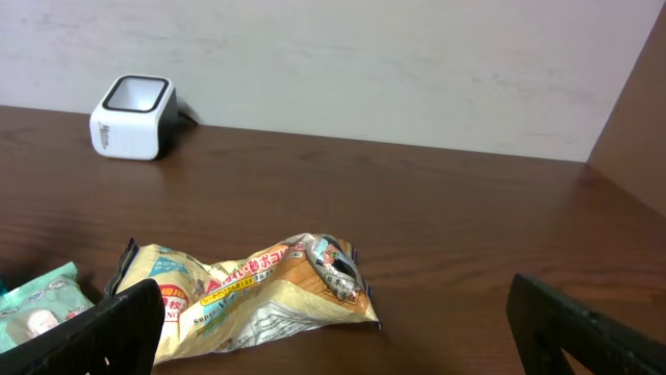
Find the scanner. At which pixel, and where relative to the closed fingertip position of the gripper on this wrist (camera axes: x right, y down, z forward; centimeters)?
[132,118], offset (-26.3, -12.5, 35.3)

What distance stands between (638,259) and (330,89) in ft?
1.593

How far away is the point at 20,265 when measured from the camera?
29.5 centimetres

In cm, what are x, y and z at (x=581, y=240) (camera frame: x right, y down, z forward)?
(32.4, 7.0, 43.1)

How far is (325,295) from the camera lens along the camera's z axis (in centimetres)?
23.7

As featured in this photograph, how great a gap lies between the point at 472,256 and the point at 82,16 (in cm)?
64.9

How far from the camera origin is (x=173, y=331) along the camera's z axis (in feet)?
0.630

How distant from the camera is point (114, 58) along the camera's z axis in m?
0.542

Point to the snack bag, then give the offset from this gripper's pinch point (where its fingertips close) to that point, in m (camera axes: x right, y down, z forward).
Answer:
[250,297], offset (-0.054, 0.041, 0.136)

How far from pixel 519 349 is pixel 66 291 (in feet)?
0.948

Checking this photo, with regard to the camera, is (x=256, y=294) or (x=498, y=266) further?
(x=498, y=266)

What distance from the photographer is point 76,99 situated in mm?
573

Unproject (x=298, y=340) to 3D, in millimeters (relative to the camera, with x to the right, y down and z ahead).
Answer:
(-25, 121, 264)

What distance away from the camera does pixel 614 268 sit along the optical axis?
1.278 ft

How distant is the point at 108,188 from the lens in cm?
40.9

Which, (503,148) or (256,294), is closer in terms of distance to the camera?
(256,294)

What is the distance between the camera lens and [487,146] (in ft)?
2.104

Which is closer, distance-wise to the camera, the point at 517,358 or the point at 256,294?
the point at 256,294

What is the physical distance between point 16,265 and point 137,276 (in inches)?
6.17
